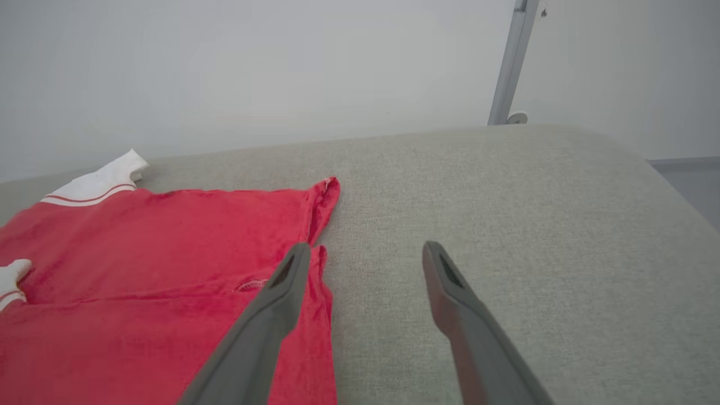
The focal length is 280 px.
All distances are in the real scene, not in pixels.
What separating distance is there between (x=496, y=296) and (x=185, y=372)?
22.7 centimetres

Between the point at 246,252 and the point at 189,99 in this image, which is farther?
the point at 189,99

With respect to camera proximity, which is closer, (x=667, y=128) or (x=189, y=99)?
(x=189, y=99)

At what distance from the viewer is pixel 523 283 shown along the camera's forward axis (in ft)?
0.705

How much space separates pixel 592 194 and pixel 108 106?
75.6 cm

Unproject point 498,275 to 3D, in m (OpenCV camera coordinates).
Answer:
(0.110, 0.058, 0.221)

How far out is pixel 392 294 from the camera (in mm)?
215

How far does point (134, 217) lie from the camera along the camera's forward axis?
0.292m

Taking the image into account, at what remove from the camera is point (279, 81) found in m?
0.491

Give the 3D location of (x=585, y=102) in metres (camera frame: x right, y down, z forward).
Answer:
(0.502, -0.222, 0.609)

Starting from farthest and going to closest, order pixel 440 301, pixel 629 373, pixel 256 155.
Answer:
pixel 256 155
pixel 629 373
pixel 440 301

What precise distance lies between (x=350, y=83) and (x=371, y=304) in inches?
16.12

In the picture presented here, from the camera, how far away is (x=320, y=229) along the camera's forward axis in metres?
0.257

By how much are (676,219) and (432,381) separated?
283 mm

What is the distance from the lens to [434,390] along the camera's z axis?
17.2 centimetres

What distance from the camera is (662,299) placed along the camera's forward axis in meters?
0.199

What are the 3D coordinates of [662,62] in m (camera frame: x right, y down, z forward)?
(0.634, -0.293, 0.550)

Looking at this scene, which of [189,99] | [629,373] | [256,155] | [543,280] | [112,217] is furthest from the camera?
[189,99]

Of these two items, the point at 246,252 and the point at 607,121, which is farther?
the point at 607,121

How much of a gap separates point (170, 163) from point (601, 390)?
1.672 ft

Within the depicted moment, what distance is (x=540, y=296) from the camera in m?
0.207

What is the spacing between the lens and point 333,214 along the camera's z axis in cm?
27.9

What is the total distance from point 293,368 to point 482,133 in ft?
1.172
